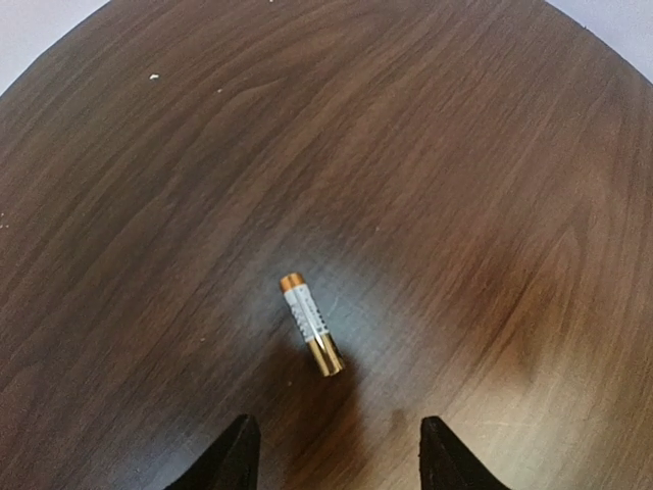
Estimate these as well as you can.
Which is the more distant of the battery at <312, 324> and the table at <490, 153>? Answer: the table
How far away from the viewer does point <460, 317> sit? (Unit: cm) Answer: 14.2 cm
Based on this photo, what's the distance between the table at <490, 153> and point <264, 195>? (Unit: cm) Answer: 12.1 cm
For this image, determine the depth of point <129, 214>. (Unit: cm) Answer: 15.2 cm
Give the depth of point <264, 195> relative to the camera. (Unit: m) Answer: 0.156 m
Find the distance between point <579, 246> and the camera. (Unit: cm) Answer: 15.4 cm
